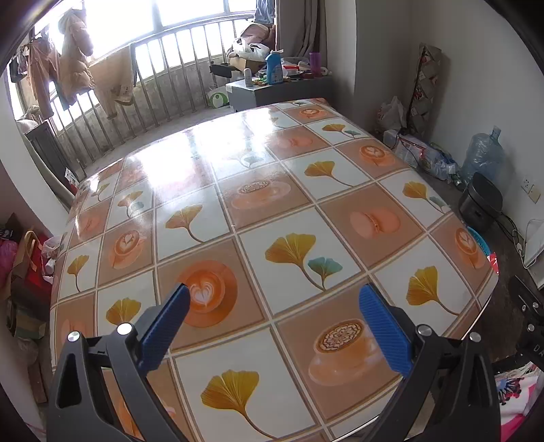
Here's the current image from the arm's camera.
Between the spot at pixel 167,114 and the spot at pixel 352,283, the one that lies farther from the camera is the spot at pixel 167,114.
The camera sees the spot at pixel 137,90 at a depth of 1483 mm.
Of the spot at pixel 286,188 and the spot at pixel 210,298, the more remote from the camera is the spot at pixel 286,188.
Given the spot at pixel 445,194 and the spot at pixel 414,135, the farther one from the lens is the spot at pixel 414,135.
